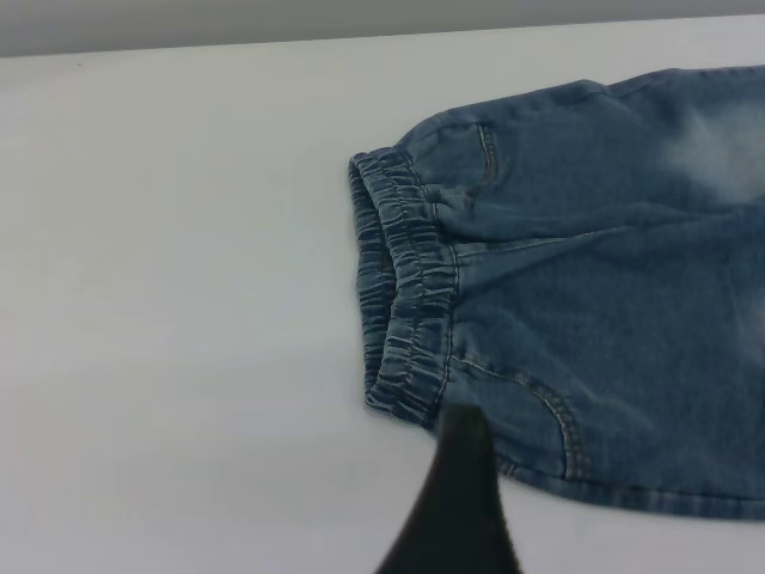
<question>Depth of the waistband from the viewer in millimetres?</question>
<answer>About 493mm.</answer>
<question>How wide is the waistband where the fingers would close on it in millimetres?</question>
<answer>Somewhere near 71mm.</answer>
